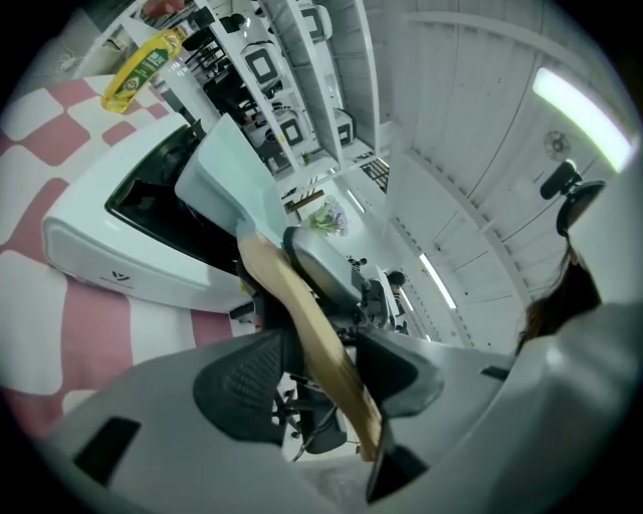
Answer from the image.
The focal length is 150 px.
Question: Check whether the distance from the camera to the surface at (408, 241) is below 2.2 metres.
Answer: Nope.

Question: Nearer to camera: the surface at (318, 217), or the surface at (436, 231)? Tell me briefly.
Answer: The closer one is the surface at (318, 217).

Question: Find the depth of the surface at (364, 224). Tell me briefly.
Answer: Maybe 5.03 metres.

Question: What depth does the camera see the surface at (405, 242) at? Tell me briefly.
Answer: Maybe 3.60 metres.

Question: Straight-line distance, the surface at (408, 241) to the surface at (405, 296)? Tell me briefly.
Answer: roughly 2.24 metres

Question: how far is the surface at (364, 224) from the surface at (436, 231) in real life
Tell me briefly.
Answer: 2.69 metres or so.

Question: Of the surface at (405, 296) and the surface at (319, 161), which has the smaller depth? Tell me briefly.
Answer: The surface at (319, 161) is in front.

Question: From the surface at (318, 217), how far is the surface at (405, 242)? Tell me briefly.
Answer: Just about 3.81 metres.

